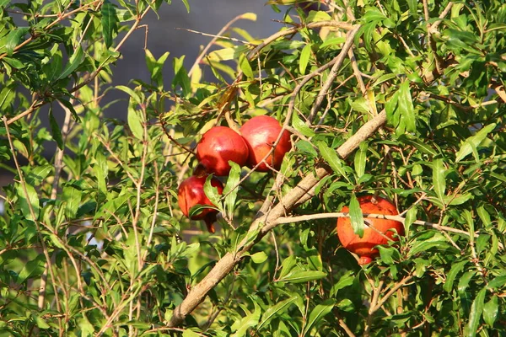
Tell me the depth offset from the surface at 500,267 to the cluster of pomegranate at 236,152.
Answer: 0.18 m
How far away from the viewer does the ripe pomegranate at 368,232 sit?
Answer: 1.24 m
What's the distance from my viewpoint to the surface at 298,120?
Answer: 1.27 m
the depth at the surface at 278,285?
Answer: 1.28 m
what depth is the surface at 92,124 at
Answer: 1.69 m
